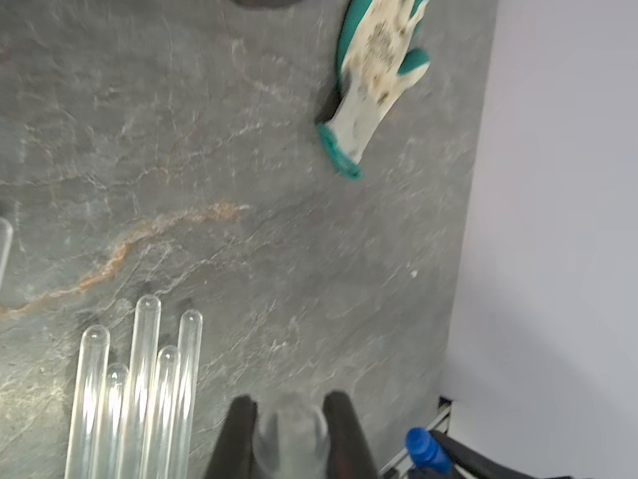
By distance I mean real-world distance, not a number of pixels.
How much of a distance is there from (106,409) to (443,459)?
170 mm

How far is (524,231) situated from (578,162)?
12.2 centimetres

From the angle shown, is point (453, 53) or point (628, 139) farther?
point (628, 139)

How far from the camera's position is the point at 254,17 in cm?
26.0

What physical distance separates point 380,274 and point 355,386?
0.371 ft

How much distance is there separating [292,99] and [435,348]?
486mm

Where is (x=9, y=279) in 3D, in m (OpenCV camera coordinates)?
(-0.136, 0.016, 0.178)

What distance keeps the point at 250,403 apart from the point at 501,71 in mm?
740

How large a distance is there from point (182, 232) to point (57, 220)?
0.243ft

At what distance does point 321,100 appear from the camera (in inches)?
13.22

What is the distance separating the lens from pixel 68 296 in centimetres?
20.1

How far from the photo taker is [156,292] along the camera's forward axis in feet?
0.802

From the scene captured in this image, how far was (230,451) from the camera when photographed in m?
0.079

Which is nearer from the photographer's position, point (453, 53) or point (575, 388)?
point (453, 53)

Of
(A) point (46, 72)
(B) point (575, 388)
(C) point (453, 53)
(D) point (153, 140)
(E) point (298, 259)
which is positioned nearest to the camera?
(A) point (46, 72)

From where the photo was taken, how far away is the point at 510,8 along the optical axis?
2.248ft

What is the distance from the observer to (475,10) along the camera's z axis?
58.4cm

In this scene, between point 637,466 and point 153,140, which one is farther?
point 637,466

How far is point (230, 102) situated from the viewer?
0.259 metres

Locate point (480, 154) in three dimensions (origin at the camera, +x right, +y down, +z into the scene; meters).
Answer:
(0.266, -0.137, 0.725)

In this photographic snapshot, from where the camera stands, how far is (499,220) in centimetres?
72.2

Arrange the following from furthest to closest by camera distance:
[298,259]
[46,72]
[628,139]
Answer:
[628,139] → [298,259] → [46,72]

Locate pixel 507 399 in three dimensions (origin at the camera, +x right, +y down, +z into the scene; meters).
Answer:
(0.295, 0.231, 0.747)
